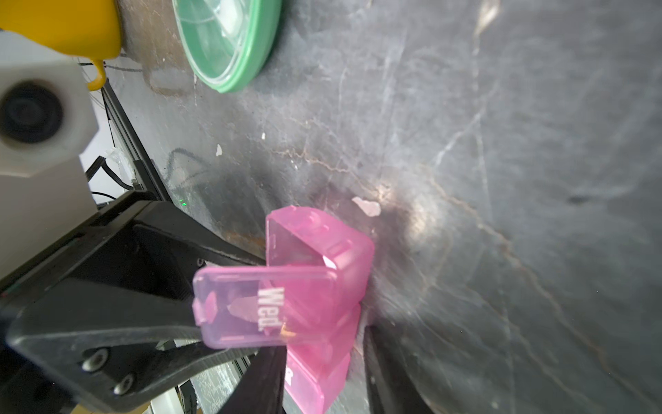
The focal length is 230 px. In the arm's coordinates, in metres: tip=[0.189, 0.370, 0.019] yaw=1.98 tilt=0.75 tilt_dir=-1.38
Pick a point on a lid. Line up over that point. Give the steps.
Lid: at (247, 308)
Going straight down, the gripper lands at: (326, 337)
Error right in the image ≈ -0.011 m
Error up in the image ≈ 0.024 m
Image right, in the arm's axes = (cos(yaw), sin(yaw)) = (cos(1.98), sin(1.98)) = (-0.398, 0.917)
Image up, in the arm's axes = (-sin(yaw), cos(yaw)) = (-0.917, -0.398)
Move = error right × image right + error up × image up = -0.011 × (-0.398, 0.917) + 0.024 × (-0.917, -0.398) = (-0.018, -0.020) m
Target = tip + move = (0.189, 0.370) + (-0.018, -0.020) = (0.171, 0.350) m
Distance to move = √((-0.018)² + (-0.020)²) = 0.027 m
Already lined up (within 0.02 m)? 0.027 ≥ 0.02, so no
